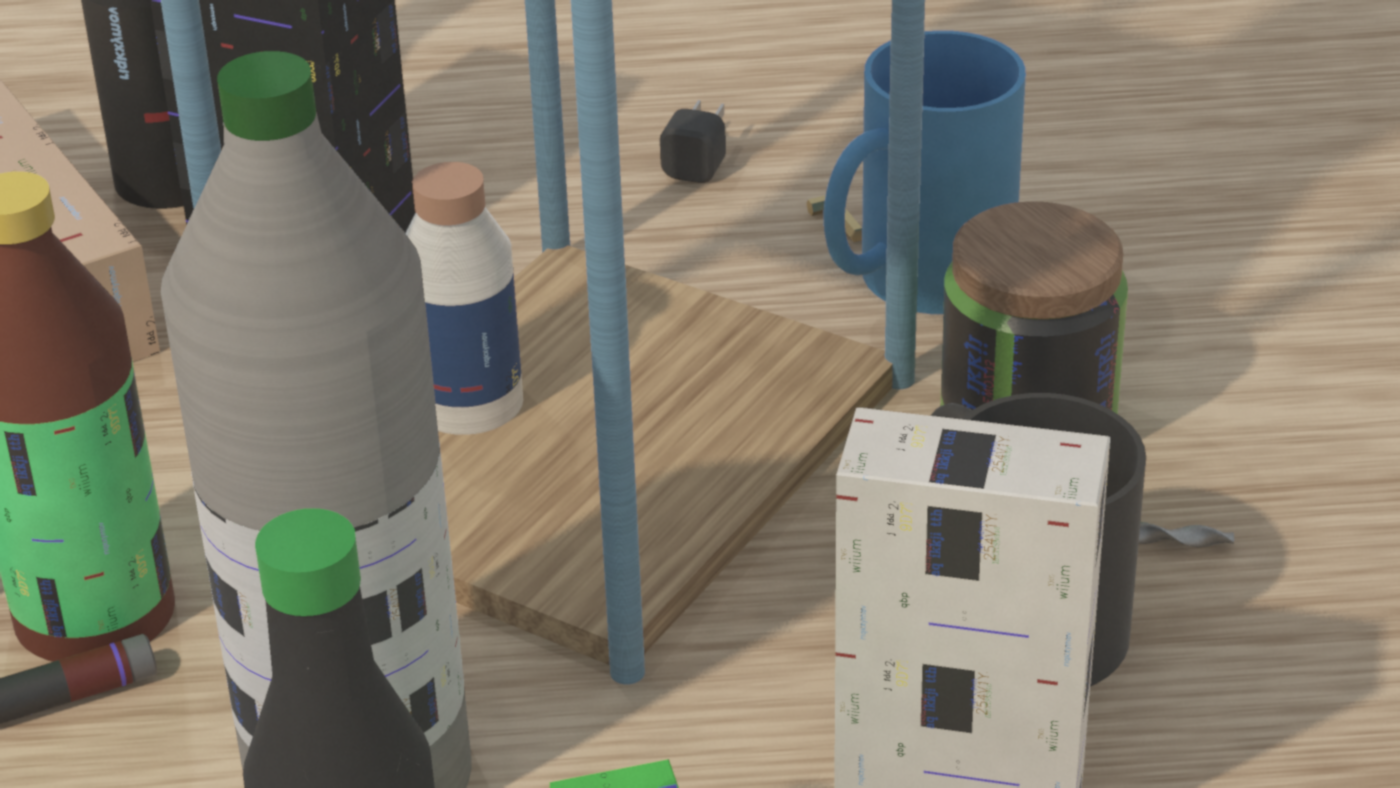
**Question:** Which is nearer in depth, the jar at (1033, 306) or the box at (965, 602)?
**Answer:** The box, I think.

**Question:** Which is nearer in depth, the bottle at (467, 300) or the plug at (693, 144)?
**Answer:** The bottle, I think.

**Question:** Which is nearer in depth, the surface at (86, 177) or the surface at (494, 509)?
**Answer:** The surface at (494, 509), I think.

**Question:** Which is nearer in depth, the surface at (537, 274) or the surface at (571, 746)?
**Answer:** The surface at (571, 746), I think.

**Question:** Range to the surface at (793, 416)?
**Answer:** 123.1cm or so.

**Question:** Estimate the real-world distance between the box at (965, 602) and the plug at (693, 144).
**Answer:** Around 48.0cm.

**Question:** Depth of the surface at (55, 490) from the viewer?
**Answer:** Looks like 107.7cm.

